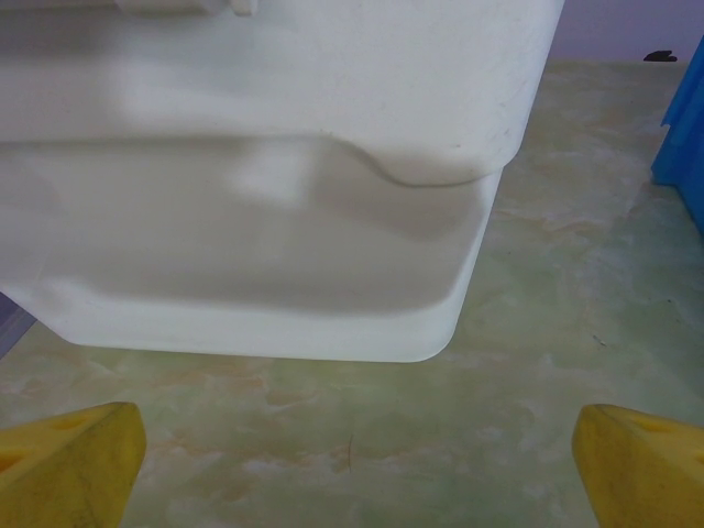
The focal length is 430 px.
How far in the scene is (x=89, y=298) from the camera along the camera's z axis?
164 mm

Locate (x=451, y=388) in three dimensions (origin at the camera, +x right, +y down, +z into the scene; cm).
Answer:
(4.1, 5.1, 17.7)

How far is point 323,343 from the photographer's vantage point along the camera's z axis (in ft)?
0.570

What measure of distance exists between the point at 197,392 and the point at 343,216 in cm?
11.9

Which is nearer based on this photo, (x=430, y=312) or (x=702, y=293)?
(x=430, y=312)

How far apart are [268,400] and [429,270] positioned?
0.095 meters

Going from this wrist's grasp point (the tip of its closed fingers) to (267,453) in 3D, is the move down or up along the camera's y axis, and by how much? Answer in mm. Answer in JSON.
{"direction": "down", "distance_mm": 43}

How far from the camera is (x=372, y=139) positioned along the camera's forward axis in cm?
9.3

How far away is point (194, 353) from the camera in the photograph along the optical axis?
200mm

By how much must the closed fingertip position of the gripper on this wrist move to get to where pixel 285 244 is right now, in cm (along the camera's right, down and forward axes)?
(-2.1, -3.5, 3.1)

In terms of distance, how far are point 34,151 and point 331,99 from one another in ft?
0.252

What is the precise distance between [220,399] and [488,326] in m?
0.122

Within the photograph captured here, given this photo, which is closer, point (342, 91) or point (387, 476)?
point (342, 91)

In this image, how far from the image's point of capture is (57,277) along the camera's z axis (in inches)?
6.08

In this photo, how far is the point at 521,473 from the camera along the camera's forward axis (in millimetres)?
153

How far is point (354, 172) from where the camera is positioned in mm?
102

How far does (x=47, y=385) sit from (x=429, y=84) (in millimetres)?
211

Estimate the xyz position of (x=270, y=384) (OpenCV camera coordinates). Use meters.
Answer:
(-0.035, 0.052, 0.186)

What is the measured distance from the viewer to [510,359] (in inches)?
7.23

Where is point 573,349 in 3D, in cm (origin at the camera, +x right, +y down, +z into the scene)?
(9.5, 3.7, 18.4)

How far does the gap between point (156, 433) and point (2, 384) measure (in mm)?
86

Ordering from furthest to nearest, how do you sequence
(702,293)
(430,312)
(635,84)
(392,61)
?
(635,84), (702,293), (430,312), (392,61)

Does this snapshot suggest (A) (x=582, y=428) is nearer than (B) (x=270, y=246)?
Yes

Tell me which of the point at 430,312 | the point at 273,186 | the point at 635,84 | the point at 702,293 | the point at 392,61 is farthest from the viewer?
the point at 635,84

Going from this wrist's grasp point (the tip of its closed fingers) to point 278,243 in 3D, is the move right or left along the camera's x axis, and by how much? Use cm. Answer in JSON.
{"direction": "left", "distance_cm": 2.2}

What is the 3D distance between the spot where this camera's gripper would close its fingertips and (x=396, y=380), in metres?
0.091

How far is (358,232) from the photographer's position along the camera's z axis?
0.391 feet
